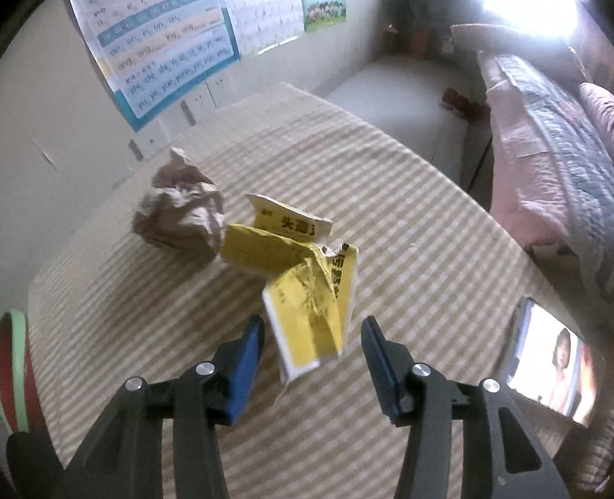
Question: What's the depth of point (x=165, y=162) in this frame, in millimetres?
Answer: Maybe 252 millimetres.

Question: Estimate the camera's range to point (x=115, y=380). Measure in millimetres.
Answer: It's roughly 139 millimetres from the lens.

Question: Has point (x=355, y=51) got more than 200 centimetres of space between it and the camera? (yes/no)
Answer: no

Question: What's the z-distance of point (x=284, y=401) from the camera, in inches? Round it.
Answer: It's about 5 inches away.

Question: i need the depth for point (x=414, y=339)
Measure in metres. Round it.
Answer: Maybe 0.14 metres.

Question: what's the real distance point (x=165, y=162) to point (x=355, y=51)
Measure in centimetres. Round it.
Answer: My estimate is 148 centimetres.

